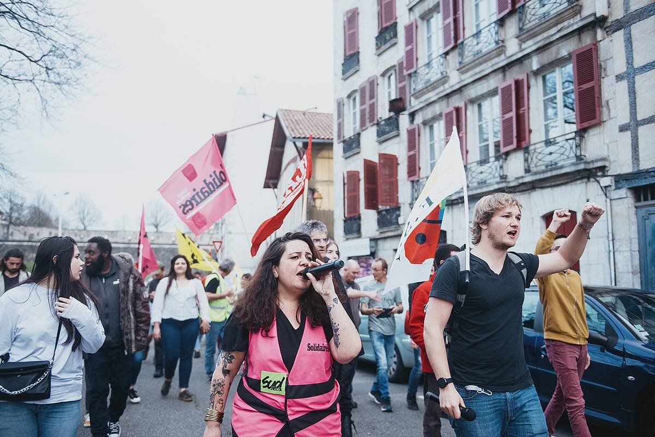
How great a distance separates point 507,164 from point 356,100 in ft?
33.7

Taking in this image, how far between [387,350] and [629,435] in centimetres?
318

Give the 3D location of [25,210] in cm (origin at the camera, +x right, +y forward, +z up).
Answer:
(-2944, 5644, 80)

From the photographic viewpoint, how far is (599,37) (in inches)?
456

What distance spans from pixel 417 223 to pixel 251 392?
1.97m

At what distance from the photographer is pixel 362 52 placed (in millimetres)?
22391

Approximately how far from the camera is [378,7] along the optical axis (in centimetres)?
2109

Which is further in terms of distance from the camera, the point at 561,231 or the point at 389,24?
the point at 389,24

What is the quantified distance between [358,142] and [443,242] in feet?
21.2

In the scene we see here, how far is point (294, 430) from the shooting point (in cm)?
268

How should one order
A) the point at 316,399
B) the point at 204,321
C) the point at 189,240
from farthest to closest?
1. the point at 189,240
2. the point at 204,321
3. the point at 316,399

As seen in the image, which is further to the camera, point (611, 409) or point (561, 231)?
point (561, 231)

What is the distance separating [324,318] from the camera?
2984mm

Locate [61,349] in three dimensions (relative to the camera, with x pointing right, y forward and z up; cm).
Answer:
(-161, 351, -80)

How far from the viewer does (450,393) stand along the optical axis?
9.37 feet

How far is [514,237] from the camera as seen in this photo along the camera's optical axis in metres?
3.21

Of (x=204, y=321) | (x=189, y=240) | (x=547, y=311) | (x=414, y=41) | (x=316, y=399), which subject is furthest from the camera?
(x=414, y=41)

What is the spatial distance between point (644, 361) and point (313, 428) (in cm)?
376

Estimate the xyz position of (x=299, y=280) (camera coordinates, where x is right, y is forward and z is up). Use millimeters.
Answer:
(-145, 2992, -319)

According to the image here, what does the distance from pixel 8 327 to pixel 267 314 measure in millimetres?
1631

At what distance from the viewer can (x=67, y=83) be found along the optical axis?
11906 mm

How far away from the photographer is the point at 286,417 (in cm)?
272
